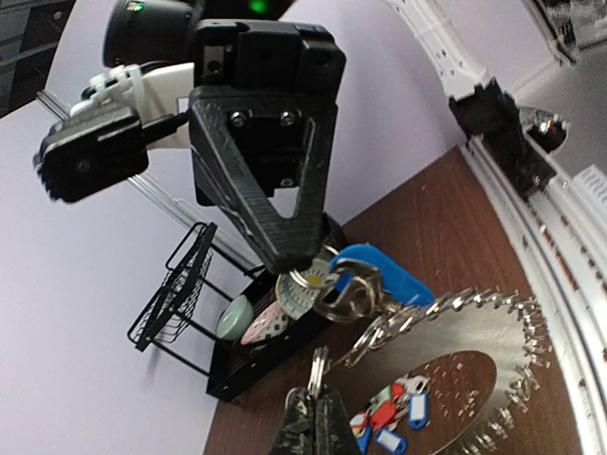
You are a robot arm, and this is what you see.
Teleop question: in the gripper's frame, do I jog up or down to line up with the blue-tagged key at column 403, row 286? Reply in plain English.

In gripper coordinates, pointing straight at the blue-tagged key at column 403, row 286 requires the gripper to move up.

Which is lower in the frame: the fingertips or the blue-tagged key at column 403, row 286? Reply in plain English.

In the frame, the fingertips appear lower than the blue-tagged key at column 403, row 286.

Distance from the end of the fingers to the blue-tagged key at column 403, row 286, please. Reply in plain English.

The straight-line distance between the gripper tips and the blue-tagged key at column 403, row 286 is 2.0 inches.

